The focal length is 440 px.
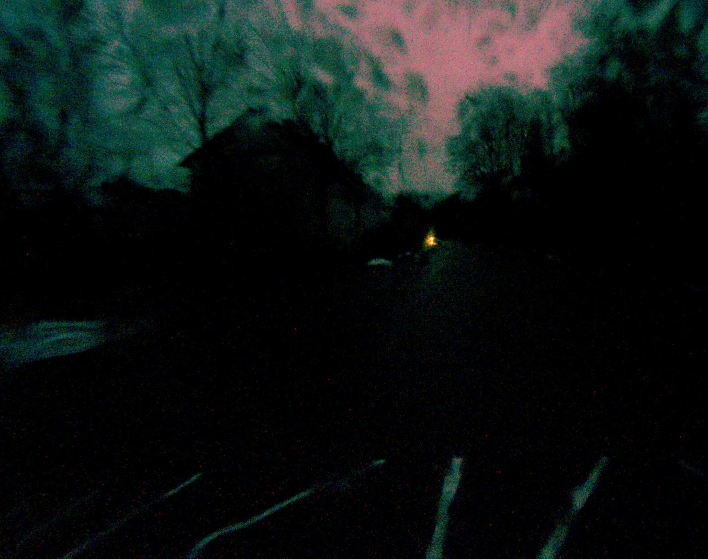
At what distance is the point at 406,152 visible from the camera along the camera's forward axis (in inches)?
820

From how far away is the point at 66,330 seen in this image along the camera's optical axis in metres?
9.89

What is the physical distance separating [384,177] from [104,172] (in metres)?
14.1

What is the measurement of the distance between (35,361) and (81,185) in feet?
68.2

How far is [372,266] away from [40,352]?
1522 cm

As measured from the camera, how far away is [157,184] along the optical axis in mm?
23385

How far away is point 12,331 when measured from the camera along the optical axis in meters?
10.2

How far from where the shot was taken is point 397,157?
2125 cm

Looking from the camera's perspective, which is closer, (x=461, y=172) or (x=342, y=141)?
(x=342, y=141)

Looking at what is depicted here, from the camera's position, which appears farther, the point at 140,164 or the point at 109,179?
the point at 109,179

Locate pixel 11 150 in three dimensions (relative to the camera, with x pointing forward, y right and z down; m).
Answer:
(25.87, -16.38, -6.63)

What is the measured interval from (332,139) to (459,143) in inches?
1964

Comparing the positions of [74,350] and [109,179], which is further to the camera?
[109,179]

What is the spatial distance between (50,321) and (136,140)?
1586cm

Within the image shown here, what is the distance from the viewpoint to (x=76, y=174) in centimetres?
2395

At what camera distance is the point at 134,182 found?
85.3 feet

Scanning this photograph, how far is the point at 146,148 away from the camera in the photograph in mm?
26323

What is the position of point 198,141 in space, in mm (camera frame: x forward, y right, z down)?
(25751, -8049, -7565)

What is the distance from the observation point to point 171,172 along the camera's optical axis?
27.3m

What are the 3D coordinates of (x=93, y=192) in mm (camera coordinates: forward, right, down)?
(23014, -11363, -4100)

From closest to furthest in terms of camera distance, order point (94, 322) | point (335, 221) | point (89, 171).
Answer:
1. point (94, 322)
2. point (89, 171)
3. point (335, 221)

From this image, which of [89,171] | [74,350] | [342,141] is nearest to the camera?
[74,350]

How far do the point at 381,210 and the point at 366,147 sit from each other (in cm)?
2248
